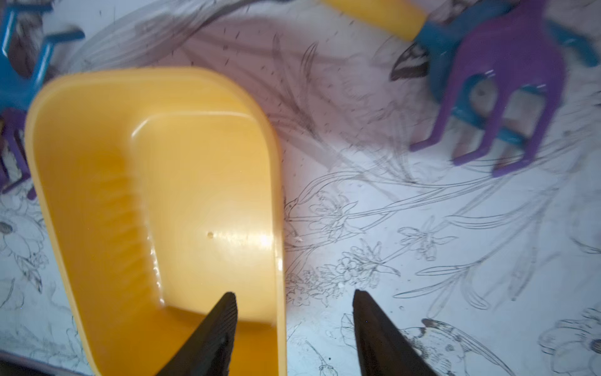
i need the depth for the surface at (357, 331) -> Approx. 91 mm
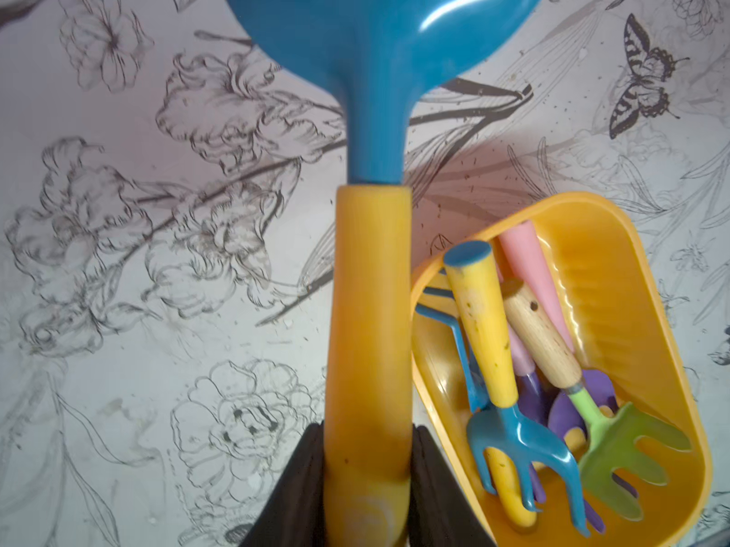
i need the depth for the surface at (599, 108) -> Approx. 246 mm
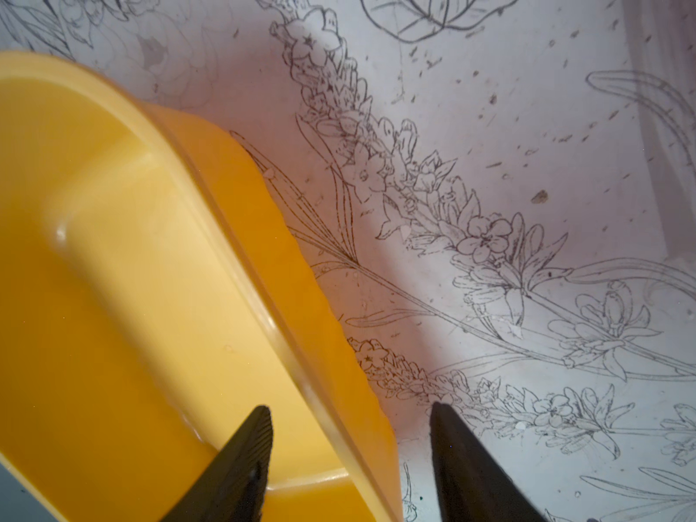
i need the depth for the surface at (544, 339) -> Approx. 145 mm
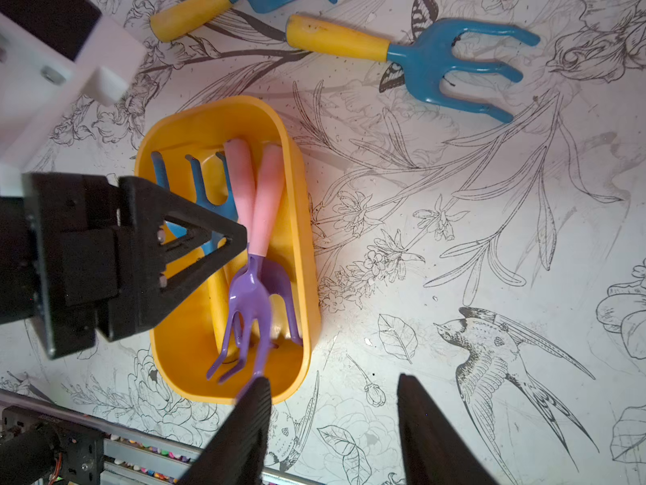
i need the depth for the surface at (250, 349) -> Approx. 297 mm
